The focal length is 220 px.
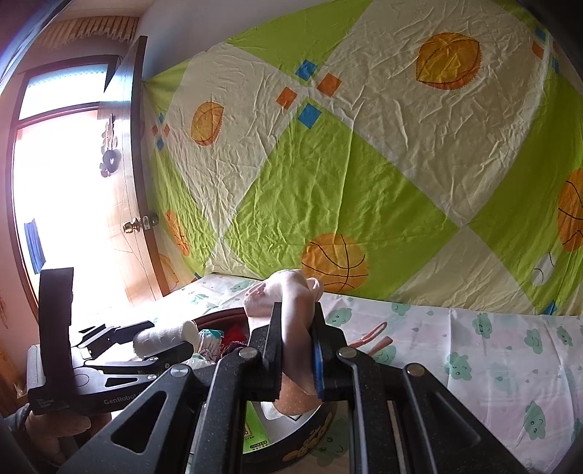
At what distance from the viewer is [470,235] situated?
300 millimetres

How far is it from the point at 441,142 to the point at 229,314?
456mm

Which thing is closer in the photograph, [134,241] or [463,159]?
[463,159]

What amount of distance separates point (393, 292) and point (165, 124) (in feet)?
2.739

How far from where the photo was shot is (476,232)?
0.956ft

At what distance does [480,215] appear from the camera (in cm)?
27.5

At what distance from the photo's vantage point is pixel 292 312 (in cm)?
9.6

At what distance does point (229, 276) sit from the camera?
68.3 cm

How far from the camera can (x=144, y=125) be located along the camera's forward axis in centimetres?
64.4

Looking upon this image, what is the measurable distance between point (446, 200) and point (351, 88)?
0.247m

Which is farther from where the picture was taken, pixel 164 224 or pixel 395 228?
pixel 164 224

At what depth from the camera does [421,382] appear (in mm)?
56

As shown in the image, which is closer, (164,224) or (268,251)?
(268,251)

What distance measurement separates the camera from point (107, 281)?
1355 millimetres

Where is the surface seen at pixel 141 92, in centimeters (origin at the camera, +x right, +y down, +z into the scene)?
(-64.6, -67.1, 59.3)

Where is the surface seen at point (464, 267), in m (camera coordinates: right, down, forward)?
(0.319, 0.031, 0.328)

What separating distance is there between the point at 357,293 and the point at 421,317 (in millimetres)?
153

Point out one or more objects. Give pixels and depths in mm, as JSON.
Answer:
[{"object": "pink sock", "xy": [297, 328], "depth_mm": 90}]
